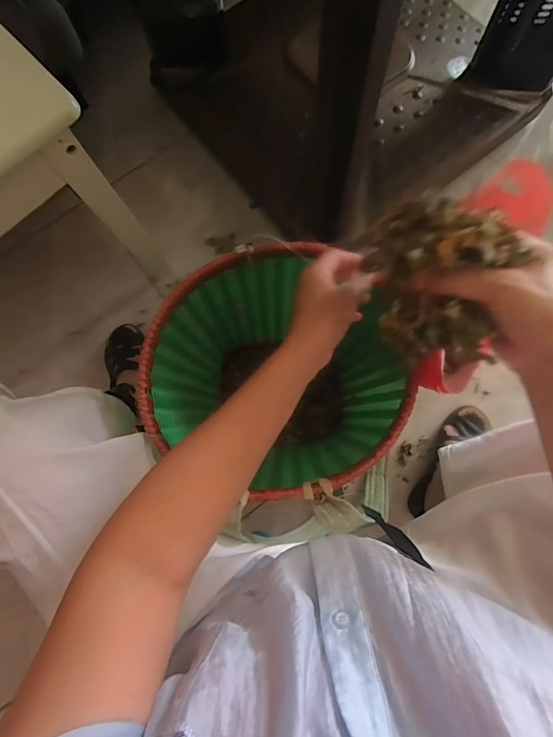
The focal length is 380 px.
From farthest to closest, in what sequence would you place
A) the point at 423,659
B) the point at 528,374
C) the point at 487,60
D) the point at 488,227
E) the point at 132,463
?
the point at 487,60 → the point at 132,463 → the point at 528,374 → the point at 488,227 → the point at 423,659

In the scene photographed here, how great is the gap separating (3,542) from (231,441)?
210mm

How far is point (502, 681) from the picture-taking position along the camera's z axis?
18.5cm

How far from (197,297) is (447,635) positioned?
1.551ft

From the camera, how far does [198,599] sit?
1.096 feet

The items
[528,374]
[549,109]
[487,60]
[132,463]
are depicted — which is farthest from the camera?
[549,109]

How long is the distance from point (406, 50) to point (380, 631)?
3.452 ft

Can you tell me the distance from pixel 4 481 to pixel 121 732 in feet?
0.734

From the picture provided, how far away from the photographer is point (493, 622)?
9.23 inches

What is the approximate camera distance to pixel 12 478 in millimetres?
319

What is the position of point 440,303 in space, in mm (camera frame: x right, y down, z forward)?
(116, -46, 269)

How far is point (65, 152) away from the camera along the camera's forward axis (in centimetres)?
49.1

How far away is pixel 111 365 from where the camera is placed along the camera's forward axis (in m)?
0.768

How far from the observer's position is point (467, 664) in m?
0.192

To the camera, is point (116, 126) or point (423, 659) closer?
point (423, 659)

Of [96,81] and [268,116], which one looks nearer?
[268,116]

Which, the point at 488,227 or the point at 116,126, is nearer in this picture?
the point at 488,227

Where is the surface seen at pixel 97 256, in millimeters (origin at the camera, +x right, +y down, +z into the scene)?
(-462, -290, 980)

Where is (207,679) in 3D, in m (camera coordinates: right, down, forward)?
(-0.035, 0.158, 0.192)

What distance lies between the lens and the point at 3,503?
30.7 cm

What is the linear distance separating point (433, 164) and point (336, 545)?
77.5 cm

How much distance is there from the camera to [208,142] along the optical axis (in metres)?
0.936

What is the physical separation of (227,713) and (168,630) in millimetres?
76
